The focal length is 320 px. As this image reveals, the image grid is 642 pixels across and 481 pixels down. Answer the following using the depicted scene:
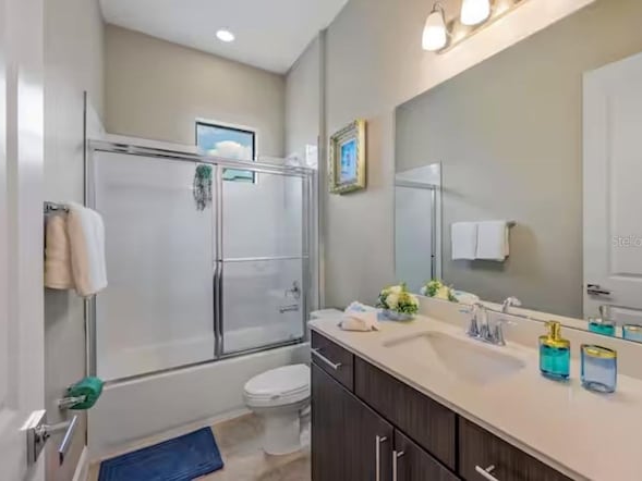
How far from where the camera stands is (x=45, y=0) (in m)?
1.27

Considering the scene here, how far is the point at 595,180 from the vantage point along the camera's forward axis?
1.02m

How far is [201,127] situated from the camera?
3.16m

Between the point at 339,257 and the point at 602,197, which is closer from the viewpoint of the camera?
the point at 602,197

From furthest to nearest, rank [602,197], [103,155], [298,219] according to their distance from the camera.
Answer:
1. [298,219]
2. [103,155]
3. [602,197]

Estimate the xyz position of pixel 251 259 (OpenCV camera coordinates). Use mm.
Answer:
(-648, 177, 2987)

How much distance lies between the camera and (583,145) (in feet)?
3.44

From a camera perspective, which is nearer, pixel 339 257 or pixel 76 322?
pixel 76 322

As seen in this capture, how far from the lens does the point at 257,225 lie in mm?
3196

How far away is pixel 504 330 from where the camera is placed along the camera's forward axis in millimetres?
1250

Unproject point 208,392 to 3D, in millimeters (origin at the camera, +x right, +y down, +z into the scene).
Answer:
(-805, 1092, 2308)

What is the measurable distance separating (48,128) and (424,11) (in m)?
1.84

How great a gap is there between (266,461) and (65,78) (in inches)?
90.2

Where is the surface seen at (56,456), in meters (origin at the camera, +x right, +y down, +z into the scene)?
(-1.07, 0.87, 1.31)

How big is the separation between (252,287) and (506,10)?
8.83 ft

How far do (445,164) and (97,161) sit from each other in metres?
2.31

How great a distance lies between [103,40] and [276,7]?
56.8 inches

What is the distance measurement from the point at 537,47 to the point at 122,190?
9.72 feet

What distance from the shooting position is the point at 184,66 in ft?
9.85

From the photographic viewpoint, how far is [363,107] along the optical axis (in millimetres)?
2204

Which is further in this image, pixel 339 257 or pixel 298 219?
pixel 298 219

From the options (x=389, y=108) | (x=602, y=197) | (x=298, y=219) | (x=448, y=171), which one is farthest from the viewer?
(x=298, y=219)

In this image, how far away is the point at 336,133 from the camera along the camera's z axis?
2.47 metres
